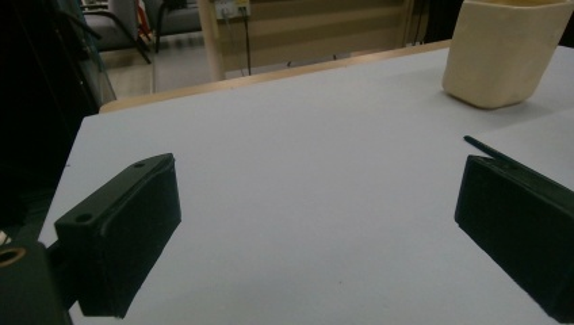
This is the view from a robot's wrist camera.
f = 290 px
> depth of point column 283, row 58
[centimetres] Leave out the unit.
168.7
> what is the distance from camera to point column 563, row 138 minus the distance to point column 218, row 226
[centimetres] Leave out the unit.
7.5
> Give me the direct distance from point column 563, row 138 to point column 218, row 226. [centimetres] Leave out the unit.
34.6
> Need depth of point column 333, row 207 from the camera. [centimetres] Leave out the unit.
23.1
